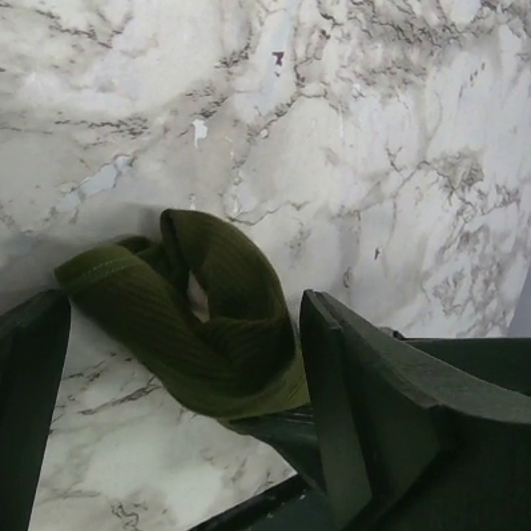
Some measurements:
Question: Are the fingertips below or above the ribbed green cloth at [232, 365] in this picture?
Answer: The fingertips appear above the ribbed green cloth at [232, 365] in the picture.

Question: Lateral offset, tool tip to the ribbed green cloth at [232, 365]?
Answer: 0.014 meters right.

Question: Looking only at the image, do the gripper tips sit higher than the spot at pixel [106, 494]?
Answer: Yes.

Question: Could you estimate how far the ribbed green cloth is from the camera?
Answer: Depth: 0.147 meters.

